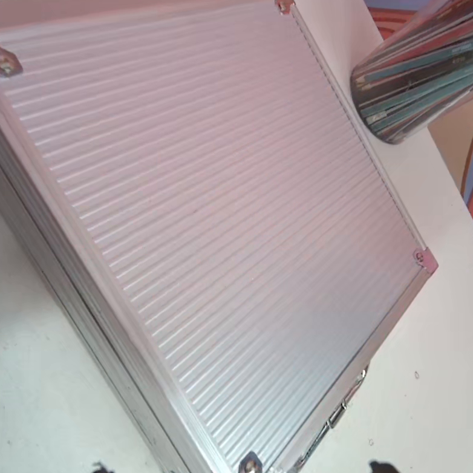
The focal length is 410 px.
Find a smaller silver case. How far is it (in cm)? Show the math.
Position in the image: (159, 136)
Endpoints: (88, 17), (342, 412)
Apparent size = √((342 - 88)² + (412 - 17)²) = 470 px
Real size ≈ 20.6 cm
Distance = focal length × real size / apparent size = 410 × 20.6 / 470 = 18.0 cm
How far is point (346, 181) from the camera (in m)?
0.248
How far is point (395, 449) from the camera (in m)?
0.300
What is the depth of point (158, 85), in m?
0.190
